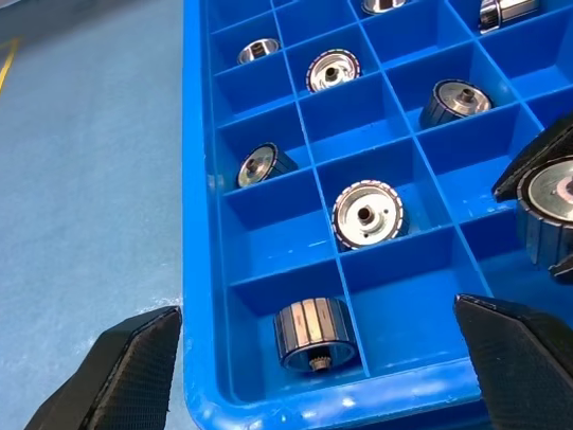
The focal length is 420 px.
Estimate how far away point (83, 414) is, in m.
0.062
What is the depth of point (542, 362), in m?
0.070
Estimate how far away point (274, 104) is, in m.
0.283
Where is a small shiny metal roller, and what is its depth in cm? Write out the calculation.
Pixel: (334, 68)
Edge pixels: (306, 76), (356, 60)
Span in the image = √((356 − 306)² + (76 − 60)²) = 52 px
True span ≈ 3.2 cm
Depth = focal length × true span ÷ span in the image = 420 × 3.2 ÷ 52 = 25.8 cm
